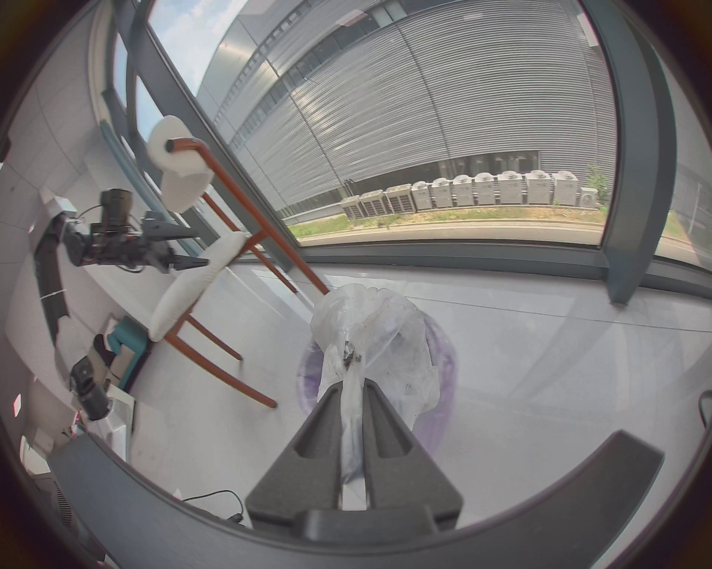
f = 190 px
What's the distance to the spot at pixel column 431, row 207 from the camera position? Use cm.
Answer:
56.8 cm.
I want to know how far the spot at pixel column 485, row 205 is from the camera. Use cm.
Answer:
46.7 cm.
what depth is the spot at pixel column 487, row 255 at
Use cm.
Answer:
50.9 cm.
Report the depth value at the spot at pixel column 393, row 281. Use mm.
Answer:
698 mm.
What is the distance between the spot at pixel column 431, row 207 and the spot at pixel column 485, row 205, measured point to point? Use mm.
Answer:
166 mm.
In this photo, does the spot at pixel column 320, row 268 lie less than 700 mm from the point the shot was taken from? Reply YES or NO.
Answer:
NO.
